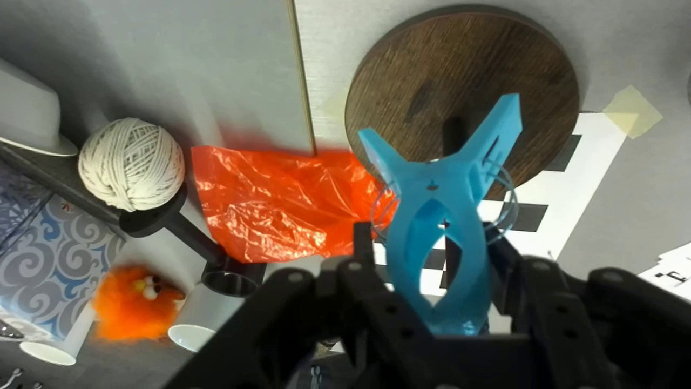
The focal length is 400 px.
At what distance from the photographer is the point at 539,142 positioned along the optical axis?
0.977ft

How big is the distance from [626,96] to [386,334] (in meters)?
0.281

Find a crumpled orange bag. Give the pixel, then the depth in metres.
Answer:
[270,210], 0.381 metres

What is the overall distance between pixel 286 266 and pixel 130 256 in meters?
0.217

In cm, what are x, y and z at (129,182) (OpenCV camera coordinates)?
(-17.2, -1.0, 31.4)

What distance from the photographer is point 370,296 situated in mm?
103

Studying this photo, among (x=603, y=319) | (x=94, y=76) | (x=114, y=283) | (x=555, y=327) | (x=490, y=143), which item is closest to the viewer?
(x=555, y=327)

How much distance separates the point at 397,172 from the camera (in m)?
0.167

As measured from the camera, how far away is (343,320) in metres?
0.121

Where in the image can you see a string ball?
[133,165]

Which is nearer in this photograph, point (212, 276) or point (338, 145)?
point (338, 145)

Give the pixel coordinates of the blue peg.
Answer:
(437, 215)

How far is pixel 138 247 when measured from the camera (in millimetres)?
510

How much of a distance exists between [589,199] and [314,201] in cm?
24.3

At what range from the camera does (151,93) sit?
1.075 feet

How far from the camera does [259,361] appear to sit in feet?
0.293

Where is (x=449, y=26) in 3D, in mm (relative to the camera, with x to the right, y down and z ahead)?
(64, -106, 250)

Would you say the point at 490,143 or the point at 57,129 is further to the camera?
the point at 57,129

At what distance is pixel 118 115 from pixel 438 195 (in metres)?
0.317

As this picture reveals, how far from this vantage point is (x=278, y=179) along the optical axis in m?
0.354
